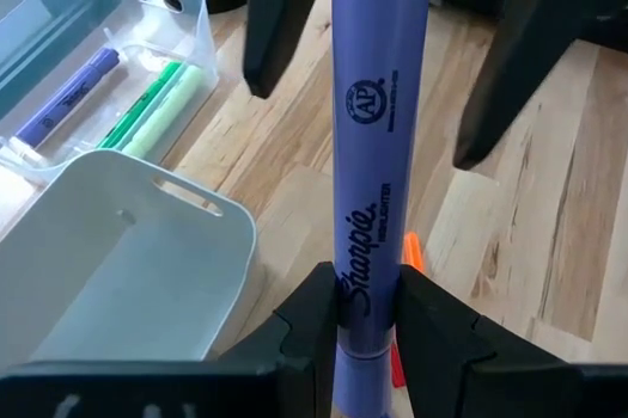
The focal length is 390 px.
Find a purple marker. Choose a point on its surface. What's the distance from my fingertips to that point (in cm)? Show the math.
Where the fingertips would meet: pixel (371, 284), depth ≈ 11.0 cm
Purple marker: pixel (41, 124), depth ≈ 35.6 cm
Forward = object depth − fingertip depth = 35.6 − 11.0 = 24.6 cm
Right of the fingertips ≈ -28.4 cm
Down from the fingertips ≈ -10.5 cm
Straight-line distance = √(forward² + right² + down²) = √(24.6² + (-28.4)² + (-10.5)²) = 39.0 cm
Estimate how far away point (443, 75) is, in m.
0.42
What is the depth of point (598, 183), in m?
0.37
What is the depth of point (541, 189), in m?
0.36
